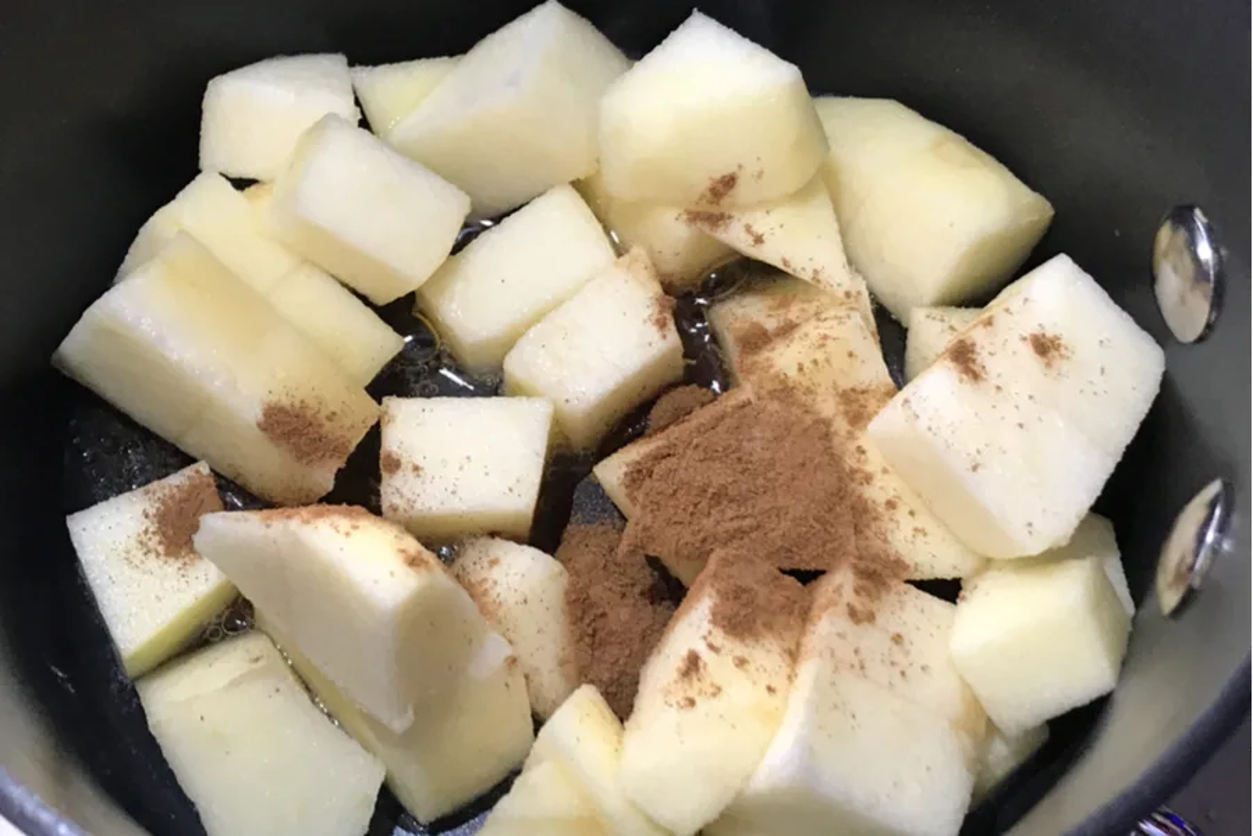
Query: I'm curious how wide the diced apple chunk @ [220, 375] is. Round it.
Result: 2 cm
Query: Where along the depth axis is the metal rivet on pot wall @ [1188, 272], counting from the camera? Round it.
Result: 18 cm
Query: What distance is the diced apple chunk @ [220, 375] from the camera at? Round it.
Result: 19 cm
